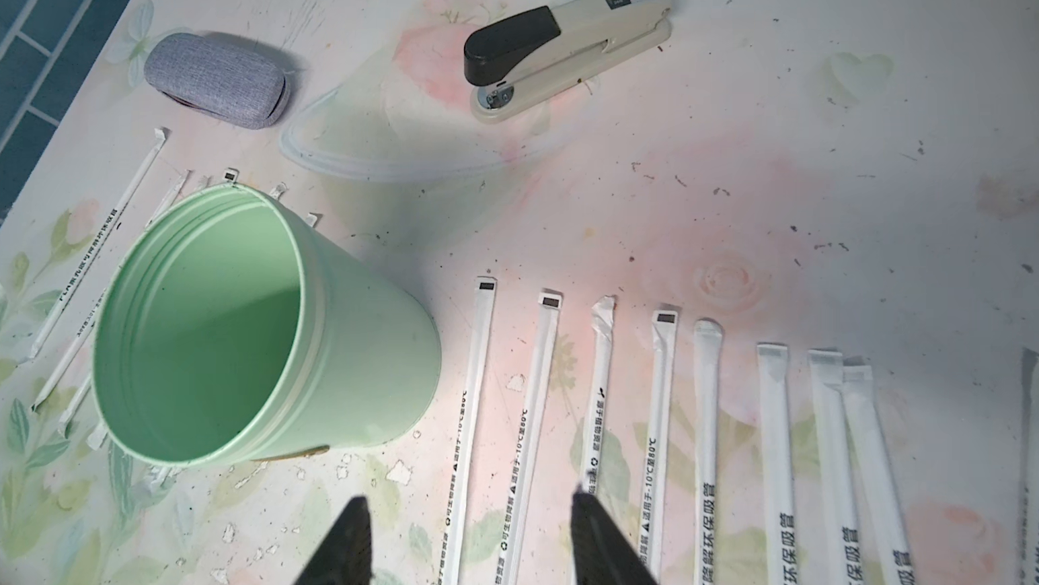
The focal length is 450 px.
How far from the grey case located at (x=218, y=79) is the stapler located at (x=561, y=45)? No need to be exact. 0.30 metres.
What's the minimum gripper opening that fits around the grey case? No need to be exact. 0.07 metres.
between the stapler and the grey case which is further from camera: The grey case.
